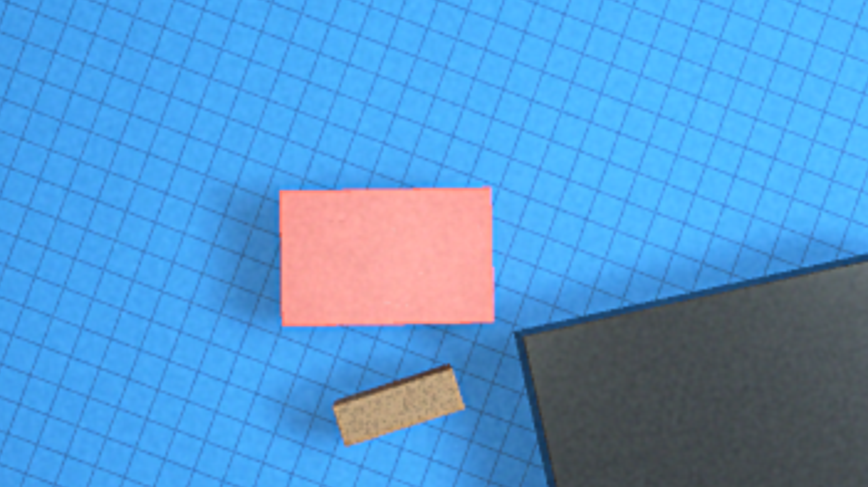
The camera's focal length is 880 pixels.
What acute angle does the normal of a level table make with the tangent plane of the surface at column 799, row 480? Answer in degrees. Approximately 90 degrees
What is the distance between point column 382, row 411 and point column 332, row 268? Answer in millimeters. Approximately 79 mm
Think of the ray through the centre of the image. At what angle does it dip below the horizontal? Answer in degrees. Approximately 87 degrees
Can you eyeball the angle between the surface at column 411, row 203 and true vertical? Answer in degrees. Approximately 89 degrees
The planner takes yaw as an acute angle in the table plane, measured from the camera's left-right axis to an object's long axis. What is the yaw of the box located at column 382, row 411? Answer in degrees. Approximately 18 degrees
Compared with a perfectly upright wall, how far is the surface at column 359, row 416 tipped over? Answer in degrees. Approximately 89 degrees
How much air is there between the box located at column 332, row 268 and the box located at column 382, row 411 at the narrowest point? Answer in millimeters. Approximately 23 mm
